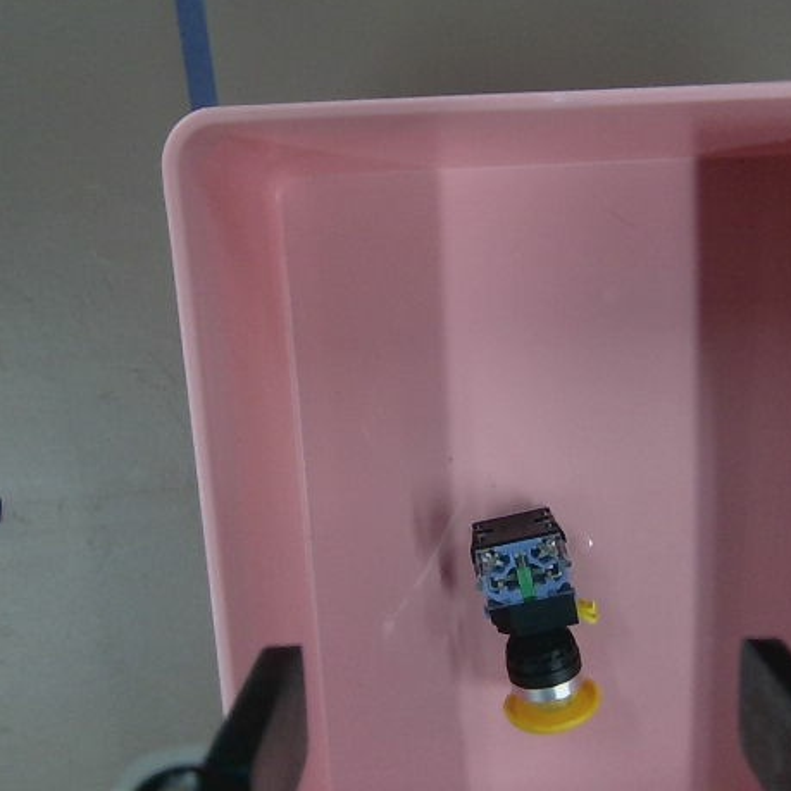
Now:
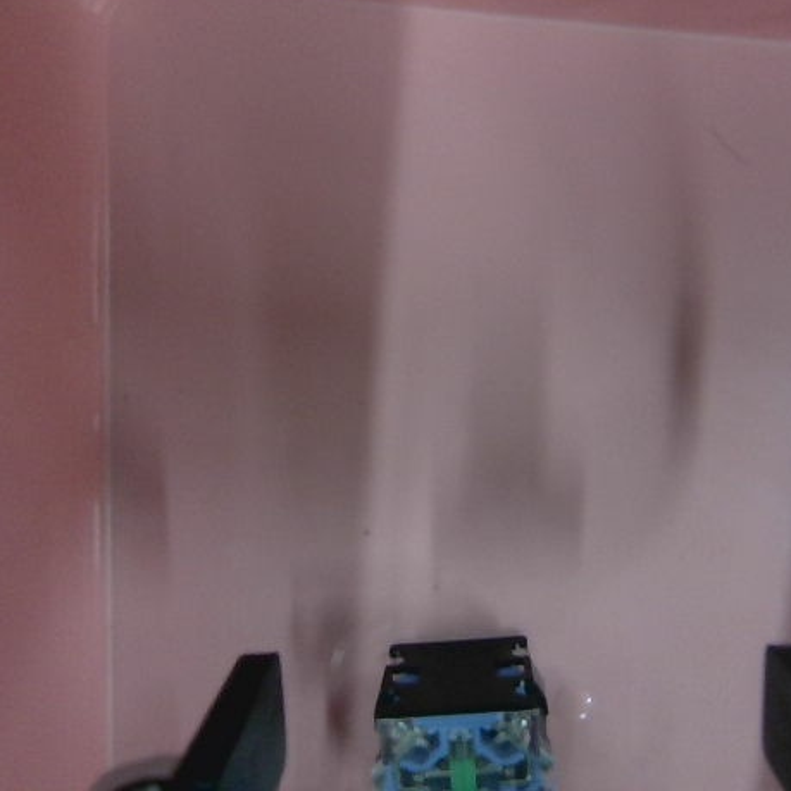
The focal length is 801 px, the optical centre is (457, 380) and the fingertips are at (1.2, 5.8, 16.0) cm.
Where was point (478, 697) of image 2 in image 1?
[527, 532]
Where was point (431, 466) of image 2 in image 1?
[482, 418]
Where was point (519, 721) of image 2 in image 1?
[550, 542]
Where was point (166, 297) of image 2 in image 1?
[325, 341]
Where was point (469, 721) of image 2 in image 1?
[524, 545]
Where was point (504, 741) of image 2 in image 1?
[544, 555]
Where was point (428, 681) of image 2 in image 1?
[498, 531]
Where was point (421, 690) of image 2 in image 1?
[495, 535]
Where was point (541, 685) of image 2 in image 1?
[560, 526]
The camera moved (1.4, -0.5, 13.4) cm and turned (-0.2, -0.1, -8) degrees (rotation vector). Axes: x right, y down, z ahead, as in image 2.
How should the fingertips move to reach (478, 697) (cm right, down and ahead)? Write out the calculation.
Same point in image 1: (527, 532)
Lens distortion: small
With the camera's turn undone = (527, 532) rotated by (0.2, 0.1, 8) degrees = (507, 537)
Parallax in y = 537 − 697 = -160 px
Pixels from centre = 537 − 380 = 157 px
Depth = (focal length × move down − pixels from centre × move ahead) / parallax = (801 × (-0.5) − 157 × 13.4) / (-160) = (-400.5 − 2103.8) / (-160) = -2504.3 / (-160) = 15.7 cm
Right of the camera = (x − centre x) × depth / focal length = (478 − 457) × 15.7 / 801 = 0.4 cm
Down from the camera = (y − centre y) × depth / focal length = (697 − 380) × 15.7 / 801 = 6.2 cm
Offset = (right, down, depth) − fingertips = (0.4, 6.2, 15.7) − (1.2, 5.8, 16.0) = (-0.8, 0.4, -0.3) cm
Would closing now pinch that exact spot? yes
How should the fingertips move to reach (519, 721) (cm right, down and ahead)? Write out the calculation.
Same point in image 1: (550, 542)
Lens distortion: small
With the camera's turn undone = (550, 542) rotated by (0.2, 0.1, 8) degrees = (528, 551)
Parallax in y = 551 − 721 = -170 px
Pixels from centre = 551 − 380 = 171 px
Depth = (focal length × move down − pixels from centre × move ahead) / parallax = (801 × (-0.5) − 171 × 13.4) / (-170) = (-400.5 − 2291.4) / (-170) = -2691.9 / (-170) = 15.8 cm
Right of the camera = (x − centre x) × depth / focal length = (519 − 457) × 15.8 / 801 = 1.2 cm
Down from the camera = (y − centre y) × depth / focal length = (721 − 380) × 15.8 / 801 = 6.7 cm
Offset = (right, down, depth) − fingertips = (1.2, 6.7, 15.8) − (1.2, 5.8, 16.0) = (0.0, 0.9, -0.2) cm
Would closing now pinch that exact spot? yes
